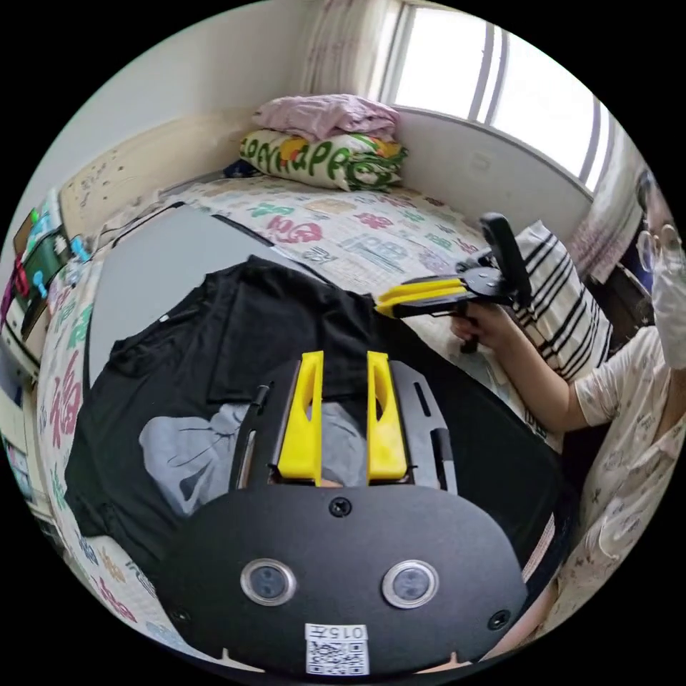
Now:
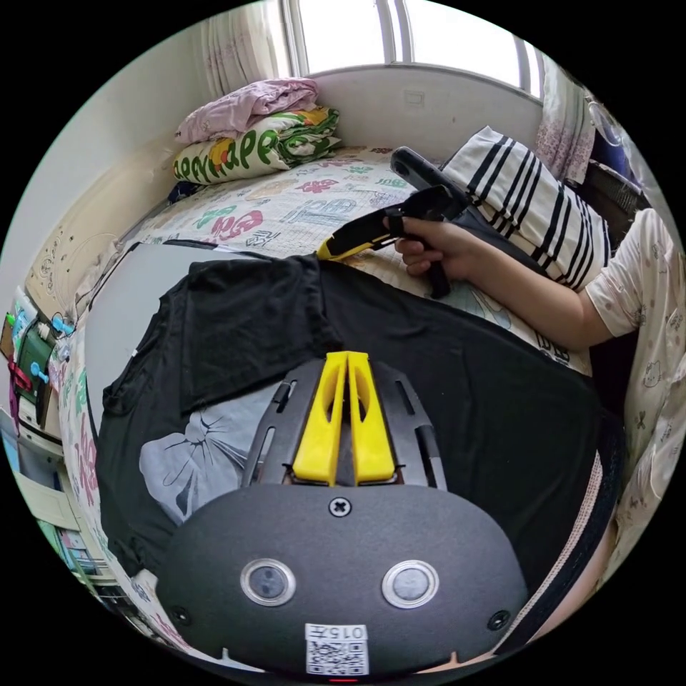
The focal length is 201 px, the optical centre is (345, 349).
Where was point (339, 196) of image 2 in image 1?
[393, 240]
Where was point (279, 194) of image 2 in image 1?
[338, 215]
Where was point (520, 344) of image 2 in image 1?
[511, 416]
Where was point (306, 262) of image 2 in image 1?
[360, 301]
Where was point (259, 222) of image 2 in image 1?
[318, 238]
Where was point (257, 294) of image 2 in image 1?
[312, 314]
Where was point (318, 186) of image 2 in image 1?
[375, 221]
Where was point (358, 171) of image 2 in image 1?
[411, 218]
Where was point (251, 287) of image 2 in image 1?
[307, 304]
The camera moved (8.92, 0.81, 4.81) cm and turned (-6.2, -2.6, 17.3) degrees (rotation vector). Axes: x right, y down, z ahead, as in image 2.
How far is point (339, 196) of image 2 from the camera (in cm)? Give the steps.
Same point in image 1: (393, 240)
Lens distortion: too large to triangulate
Estimated depth ≈ 58.5 cm
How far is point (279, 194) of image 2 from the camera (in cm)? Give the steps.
Same point in image 1: (338, 215)
Lens distortion: too large to triangulate
Estimated depth ≈ 68.0 cm
